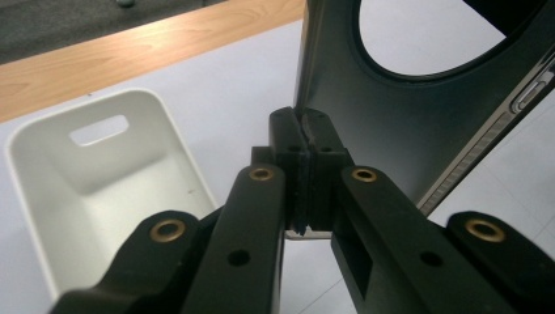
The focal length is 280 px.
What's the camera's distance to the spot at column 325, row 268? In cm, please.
26.0 cm

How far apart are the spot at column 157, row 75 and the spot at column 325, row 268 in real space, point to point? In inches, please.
10.9 in

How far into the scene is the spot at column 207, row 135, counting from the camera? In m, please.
0.302 m

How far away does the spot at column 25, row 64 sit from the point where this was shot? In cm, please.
33.2 cm

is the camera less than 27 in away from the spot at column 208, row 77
Yes

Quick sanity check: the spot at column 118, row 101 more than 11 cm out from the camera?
Yes

